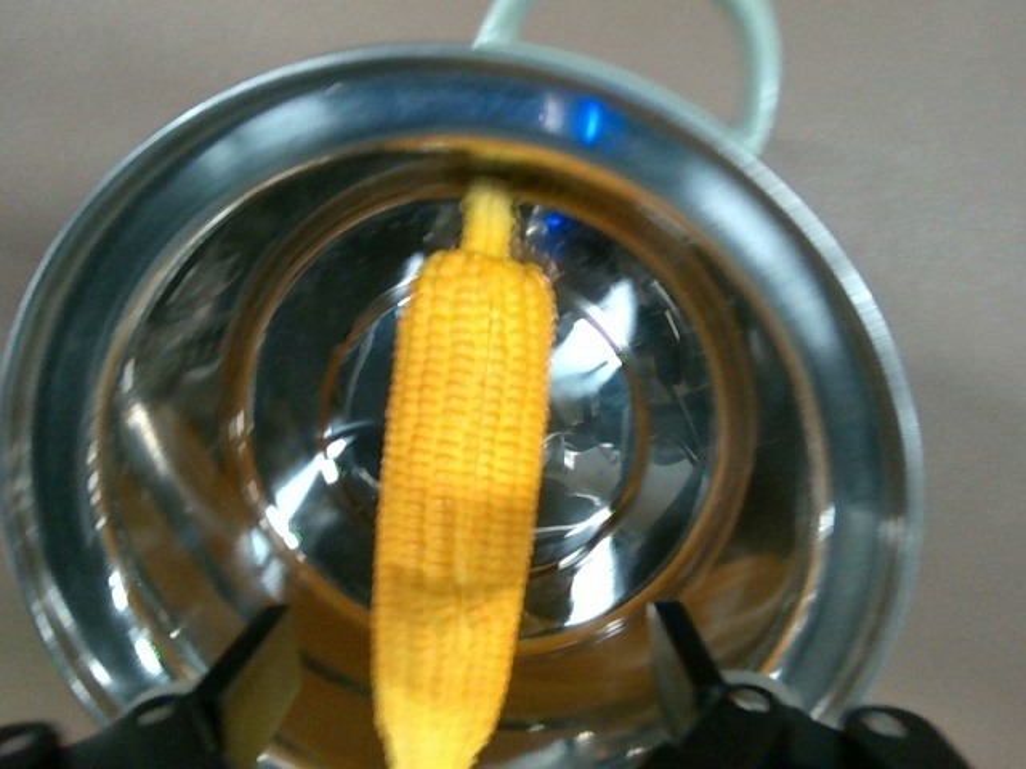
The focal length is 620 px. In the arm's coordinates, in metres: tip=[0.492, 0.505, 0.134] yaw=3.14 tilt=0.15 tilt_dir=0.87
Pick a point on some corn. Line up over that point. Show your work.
Corn: pixel (464, 497)
Spot straight below the gripper: (488, 564)
Error right in the picture ≈ -0.006 m
Error up in the picture ≈ 0.022 m
Picture right, in the arm's axes = (cos(yaw), sin(yaw)) = (cos(3.14), sin(3.14)) = (-1.000, 0.002)
Picture up, in the arm's axes = (-sin(yaw), cos(yaw)) = (-0.002, -1.000)
Move = error right × picture right + error up × picture up = -0.006 × (-1.000, 0.002) + 0.022 × (-0.002, -1.000) = (0.006, -0.022) m
Target = tip + move = (0.492, 0.505) + (0.006, -0.022) = (0.498, 0.483) m
Length of the move = √(0.006² + (-0.022)²) = 0.023 m
Already lined up (within 0.02 m)? 0.023 ≥ 0.02, so no
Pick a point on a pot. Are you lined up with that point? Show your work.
Pot: pixel (874, 431)
Spot straight below the gripper: (488, 564)
Error right in the picture ≈ 0.107 m
Error up in the picture ≈ 0.044 m
Picture right, in the arm's axes = (cos(yaw), sin(yaw)) = (cos(3.14), sin(3.14)) = (-1.000, 0.002)
Picture up, in the arm's axes = (-sin(yaw), cos(yaw)) = (-0.002, -1.000)
Move = error right × picture right + error up × picture up = 0.107 × (-1.000, 0.002) + 0.044 × (-0.002, -1.000) = (-0.107, -0.044) m
Target = tip + move = (0.492, 0.505) + (-0.107, -0.044) = (0.385, 0.461) m
Length of the move = √((-0.107)² + (-0.044)²) = 0.116 m
Lined up (within 0.02 m)? 0.116 ≥ 0.02, so no
